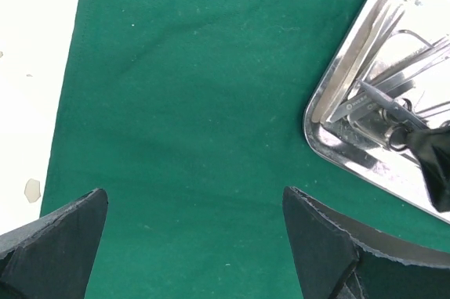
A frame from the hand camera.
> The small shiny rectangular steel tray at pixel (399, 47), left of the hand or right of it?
Right
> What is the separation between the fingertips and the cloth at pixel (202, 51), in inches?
4.7 inches
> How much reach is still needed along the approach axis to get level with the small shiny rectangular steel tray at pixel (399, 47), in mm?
146 millimeters
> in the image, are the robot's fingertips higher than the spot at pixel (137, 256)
Yes
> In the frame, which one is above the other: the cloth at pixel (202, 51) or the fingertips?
The cloth at pixel (202, 51)
